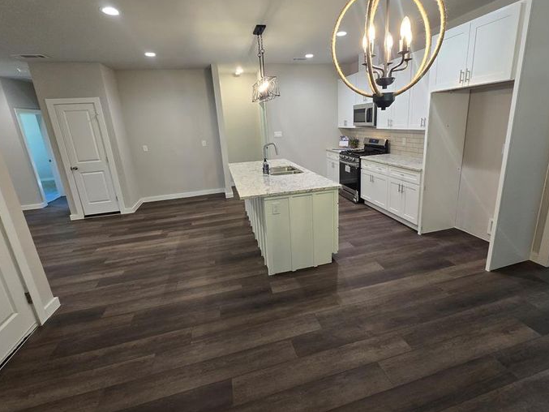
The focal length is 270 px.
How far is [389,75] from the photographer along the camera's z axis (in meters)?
1.08

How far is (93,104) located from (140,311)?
4.12 meters

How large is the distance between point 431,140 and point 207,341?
330cm

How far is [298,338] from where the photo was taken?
82.0 inches

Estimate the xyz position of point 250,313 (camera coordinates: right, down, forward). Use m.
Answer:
(-0.19, 0.93, 2.41)

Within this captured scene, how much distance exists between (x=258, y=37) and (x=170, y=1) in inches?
53.9

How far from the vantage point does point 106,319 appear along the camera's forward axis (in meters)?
2.51

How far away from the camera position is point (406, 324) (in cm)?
209

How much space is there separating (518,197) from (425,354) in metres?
1.87

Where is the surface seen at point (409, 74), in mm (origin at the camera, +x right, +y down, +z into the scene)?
(1918, -1870, 3623)

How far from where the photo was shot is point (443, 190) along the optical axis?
3479mm

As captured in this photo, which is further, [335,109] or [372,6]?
[335,109]

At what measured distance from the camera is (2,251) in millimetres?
2244

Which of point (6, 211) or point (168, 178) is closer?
point (6, 211)

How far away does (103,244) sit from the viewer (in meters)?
4.12

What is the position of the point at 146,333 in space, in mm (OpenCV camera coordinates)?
(-1022, 1028, 2304)

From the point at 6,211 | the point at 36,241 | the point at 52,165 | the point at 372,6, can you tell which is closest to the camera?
the point at 372,6

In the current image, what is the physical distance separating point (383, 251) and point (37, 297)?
344 cm

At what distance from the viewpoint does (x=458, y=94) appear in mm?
3150

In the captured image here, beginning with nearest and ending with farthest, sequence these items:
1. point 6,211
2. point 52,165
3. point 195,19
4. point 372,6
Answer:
point 372,6
point 6,211
point 195,19
point 52,165

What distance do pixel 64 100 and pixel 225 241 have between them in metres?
3.84

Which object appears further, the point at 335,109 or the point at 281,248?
the point at 335,109

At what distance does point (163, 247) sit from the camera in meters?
3.84
